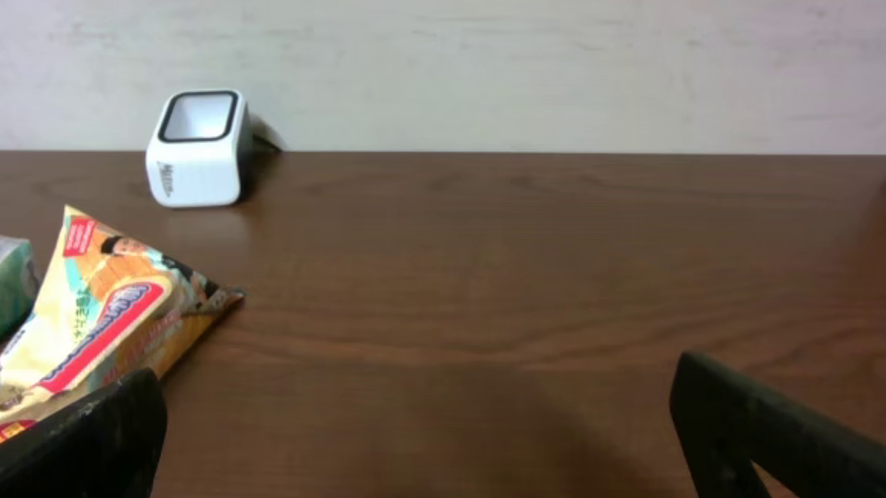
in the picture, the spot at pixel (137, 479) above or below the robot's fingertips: Below.
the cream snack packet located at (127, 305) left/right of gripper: Left.
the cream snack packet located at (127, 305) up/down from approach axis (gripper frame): Down by 8.7 cm.
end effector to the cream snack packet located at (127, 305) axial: 16.4 cm.
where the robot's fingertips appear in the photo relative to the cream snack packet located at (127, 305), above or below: Below.
